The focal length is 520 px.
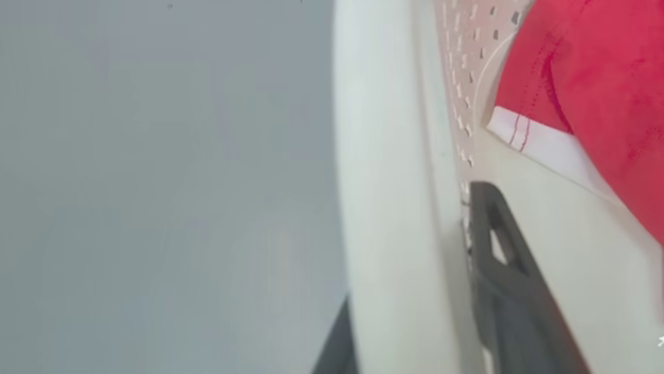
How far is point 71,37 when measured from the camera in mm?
244

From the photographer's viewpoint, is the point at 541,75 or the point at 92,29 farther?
the point at 92,29

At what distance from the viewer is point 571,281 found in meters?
0.196

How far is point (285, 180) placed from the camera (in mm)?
223

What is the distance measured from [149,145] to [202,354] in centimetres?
8.5

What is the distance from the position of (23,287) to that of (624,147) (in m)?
0.239

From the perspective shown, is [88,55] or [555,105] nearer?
[555,105]

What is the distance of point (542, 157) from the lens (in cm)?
20.1

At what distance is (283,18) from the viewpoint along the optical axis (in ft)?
0.754

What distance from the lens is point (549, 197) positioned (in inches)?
7.89

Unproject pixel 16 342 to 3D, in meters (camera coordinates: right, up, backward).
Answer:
(-0.119, -0.060, -0.236)

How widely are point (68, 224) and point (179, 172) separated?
0.047 metres

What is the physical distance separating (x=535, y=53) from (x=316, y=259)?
119 mm

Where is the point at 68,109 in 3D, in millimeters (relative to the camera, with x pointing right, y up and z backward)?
(-105, 32, -241)

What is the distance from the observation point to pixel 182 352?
223 millimetres

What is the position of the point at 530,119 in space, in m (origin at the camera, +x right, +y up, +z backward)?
(0.079, 0.027, -0.201)

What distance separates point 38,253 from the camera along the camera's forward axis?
0.780 ft

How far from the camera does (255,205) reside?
0.224 meters

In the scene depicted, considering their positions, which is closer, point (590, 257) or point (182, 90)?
point (590, 257)

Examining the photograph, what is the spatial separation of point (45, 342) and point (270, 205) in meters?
0.100
